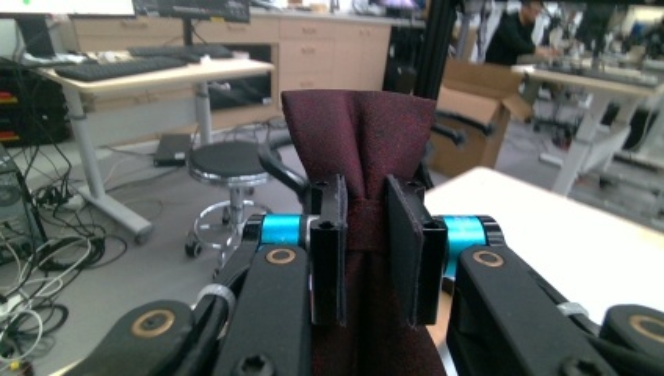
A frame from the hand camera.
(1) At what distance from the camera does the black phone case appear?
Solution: Not visible
(2) Camera distance of the stool?
Solution: 108.0 cm
